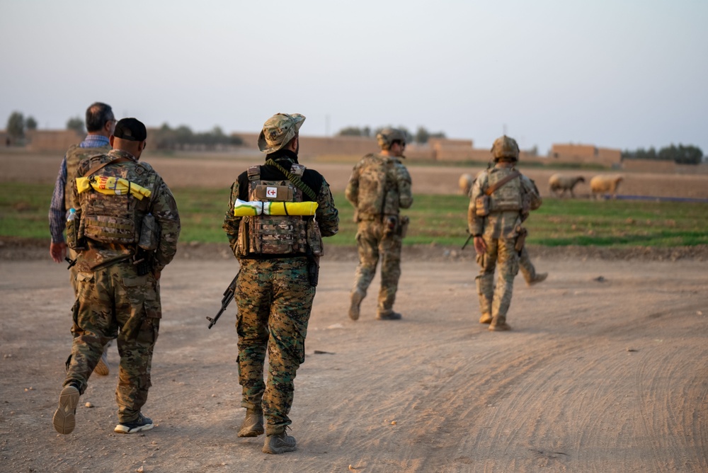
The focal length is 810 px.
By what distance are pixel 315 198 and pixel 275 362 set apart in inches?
45.3

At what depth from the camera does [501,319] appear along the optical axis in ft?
32.4

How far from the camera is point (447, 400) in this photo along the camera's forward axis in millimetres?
6879

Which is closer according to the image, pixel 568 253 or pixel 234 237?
pixel 234 237

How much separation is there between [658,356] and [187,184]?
119 ft

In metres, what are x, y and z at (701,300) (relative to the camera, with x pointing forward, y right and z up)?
(11.88, 5.08, -0.94)

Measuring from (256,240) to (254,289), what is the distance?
0.35 m

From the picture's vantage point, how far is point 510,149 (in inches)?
392

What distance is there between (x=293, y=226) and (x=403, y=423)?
186 centimetres

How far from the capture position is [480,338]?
9500 mm

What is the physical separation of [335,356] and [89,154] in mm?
3241

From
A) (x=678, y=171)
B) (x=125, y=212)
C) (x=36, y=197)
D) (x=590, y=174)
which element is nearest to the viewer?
(x=125, y=212)

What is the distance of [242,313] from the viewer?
5.67m

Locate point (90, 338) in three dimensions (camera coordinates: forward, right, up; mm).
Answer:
(5730, -1859, -716)

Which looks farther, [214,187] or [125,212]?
[214,187]

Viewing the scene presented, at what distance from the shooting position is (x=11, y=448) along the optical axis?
18.4 ft

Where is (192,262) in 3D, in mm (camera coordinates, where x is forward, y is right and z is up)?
(16172, -3218, -514)

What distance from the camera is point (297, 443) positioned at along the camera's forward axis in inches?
228

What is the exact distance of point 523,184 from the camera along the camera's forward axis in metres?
10.0

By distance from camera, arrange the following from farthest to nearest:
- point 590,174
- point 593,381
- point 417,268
point 590,174
point 417,268
point 593,381

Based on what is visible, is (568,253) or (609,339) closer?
(609,339)

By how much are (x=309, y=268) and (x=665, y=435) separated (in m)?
2.89

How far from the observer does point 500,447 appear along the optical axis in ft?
18.7
